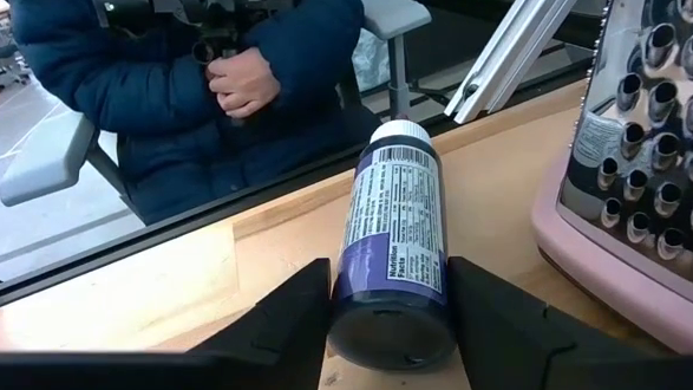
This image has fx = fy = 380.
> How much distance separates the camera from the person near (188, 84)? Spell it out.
fifty-seven centimetres
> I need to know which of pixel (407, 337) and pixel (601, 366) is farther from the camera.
pixel (407, 337)
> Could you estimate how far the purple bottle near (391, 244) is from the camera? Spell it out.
ten centimetres
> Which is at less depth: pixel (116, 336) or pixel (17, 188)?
pixel (116, 336)
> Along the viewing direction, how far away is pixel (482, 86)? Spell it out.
twenty centimetres
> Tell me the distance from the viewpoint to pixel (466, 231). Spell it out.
fourteen centimetres
